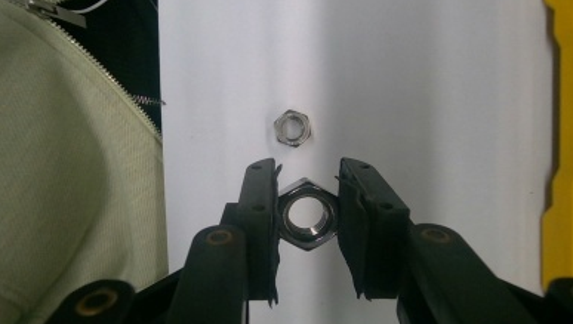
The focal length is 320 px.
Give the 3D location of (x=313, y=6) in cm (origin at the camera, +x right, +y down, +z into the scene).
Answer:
(1.7, -9.9, 20.5)

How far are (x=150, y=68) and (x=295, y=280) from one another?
0.611 feet

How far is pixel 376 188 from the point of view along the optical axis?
3.35 inches

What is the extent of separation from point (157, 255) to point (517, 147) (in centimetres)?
26.4

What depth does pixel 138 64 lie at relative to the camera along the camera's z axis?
237 mm

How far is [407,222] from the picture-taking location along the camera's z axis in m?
0.075

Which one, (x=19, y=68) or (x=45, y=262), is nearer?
(x=19, y=68)

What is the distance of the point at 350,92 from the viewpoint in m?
0.208

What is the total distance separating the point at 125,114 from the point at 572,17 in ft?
0.935

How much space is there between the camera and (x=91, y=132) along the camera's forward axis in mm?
216

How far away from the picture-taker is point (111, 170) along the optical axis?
22.9 cm

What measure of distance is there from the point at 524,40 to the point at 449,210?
123 millimetres

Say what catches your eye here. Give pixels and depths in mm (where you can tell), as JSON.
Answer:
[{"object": "white table", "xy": [424, 82], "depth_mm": 211}, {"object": "large hex nut", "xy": [307, 213]}, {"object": "smaller hex nut", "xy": [292, 126], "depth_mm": 206}]

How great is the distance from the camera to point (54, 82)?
7.57 inches

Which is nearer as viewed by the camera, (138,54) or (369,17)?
(369,17)

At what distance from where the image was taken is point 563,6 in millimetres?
200

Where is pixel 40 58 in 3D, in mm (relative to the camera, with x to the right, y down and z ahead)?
(-145, -61, 185)
